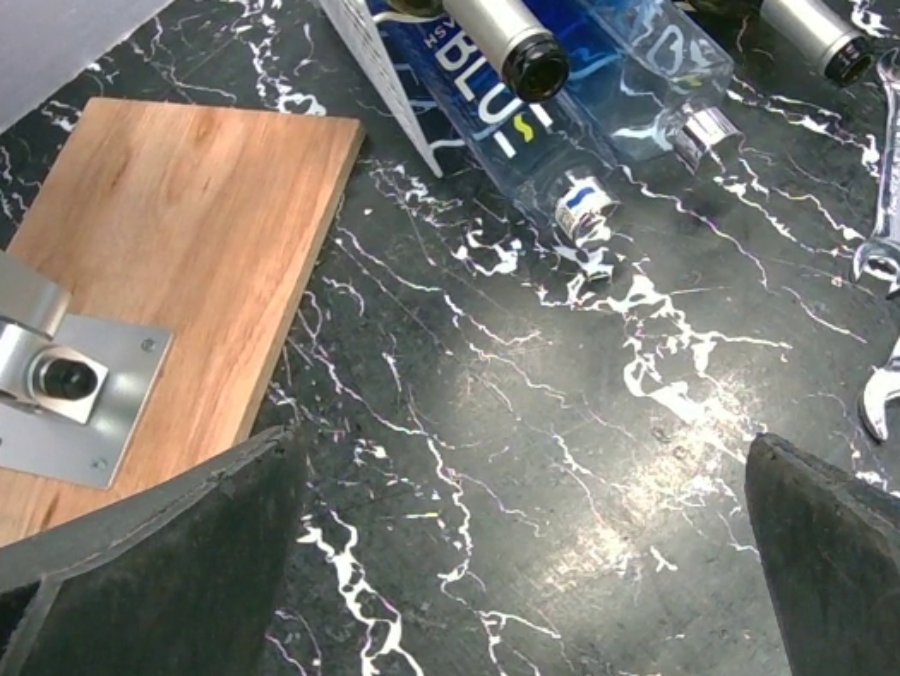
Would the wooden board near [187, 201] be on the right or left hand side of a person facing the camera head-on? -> right
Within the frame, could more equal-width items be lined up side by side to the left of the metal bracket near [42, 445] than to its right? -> no
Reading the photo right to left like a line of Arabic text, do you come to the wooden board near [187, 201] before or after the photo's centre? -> after
